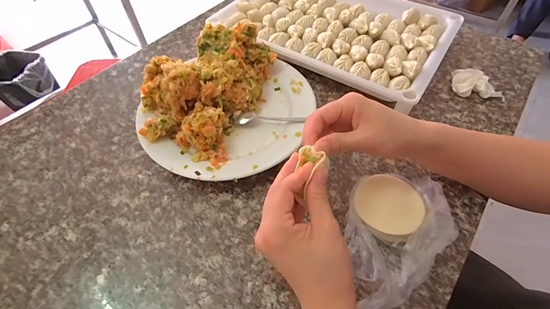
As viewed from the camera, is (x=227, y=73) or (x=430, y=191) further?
(x=227, y=73)

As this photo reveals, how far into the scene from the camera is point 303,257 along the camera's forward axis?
0.23m

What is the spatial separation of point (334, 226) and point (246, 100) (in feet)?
0.78

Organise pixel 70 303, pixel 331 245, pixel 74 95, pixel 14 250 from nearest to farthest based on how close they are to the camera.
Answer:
pixel 331 245, pixel 70 303, pixel 14 250, pixel 74 95

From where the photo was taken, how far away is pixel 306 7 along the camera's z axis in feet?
1.78

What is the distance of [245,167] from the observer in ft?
1.19

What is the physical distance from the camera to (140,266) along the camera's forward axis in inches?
12.31

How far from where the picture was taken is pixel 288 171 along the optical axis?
274mm

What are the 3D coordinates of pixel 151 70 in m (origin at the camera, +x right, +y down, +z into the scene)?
(-0.169, -0.115, 0.400)

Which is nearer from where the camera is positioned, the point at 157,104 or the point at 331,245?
the point at 331,245

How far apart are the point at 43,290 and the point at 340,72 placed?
442mm

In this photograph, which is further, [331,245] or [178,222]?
[178,222]

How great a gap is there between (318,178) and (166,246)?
0.627 feet

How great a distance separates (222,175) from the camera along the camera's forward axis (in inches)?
13.80

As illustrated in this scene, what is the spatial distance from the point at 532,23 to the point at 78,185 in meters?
2.15

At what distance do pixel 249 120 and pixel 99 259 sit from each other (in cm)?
24.0

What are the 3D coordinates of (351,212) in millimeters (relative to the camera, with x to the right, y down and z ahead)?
(88, 68, 338)

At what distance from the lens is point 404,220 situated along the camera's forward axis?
31.2 centimetres

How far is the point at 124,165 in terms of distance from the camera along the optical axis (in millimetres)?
392

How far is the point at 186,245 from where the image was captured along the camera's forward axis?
1.070 ft

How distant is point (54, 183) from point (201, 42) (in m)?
0.27

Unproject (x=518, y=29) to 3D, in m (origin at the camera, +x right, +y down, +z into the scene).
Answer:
(1.335, -0.684, 1.602)

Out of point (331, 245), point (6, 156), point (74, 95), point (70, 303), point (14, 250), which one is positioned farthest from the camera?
point (74, 95)
